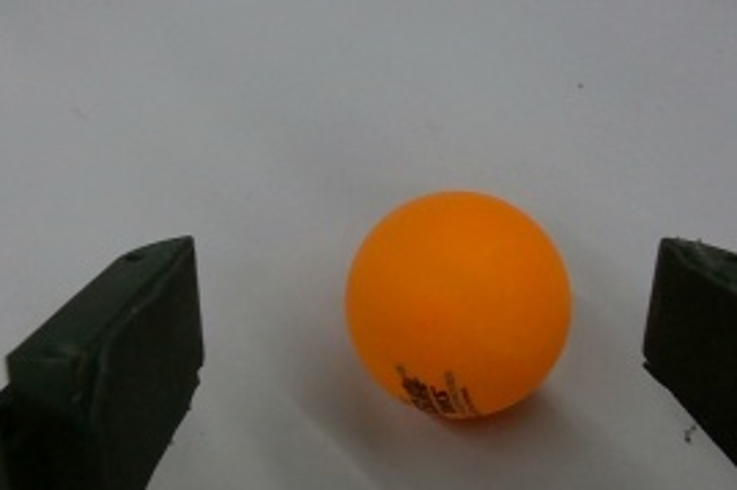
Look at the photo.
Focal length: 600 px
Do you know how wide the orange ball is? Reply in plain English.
About 37 mm.
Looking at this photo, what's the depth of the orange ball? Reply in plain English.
Looks like 92 mm.
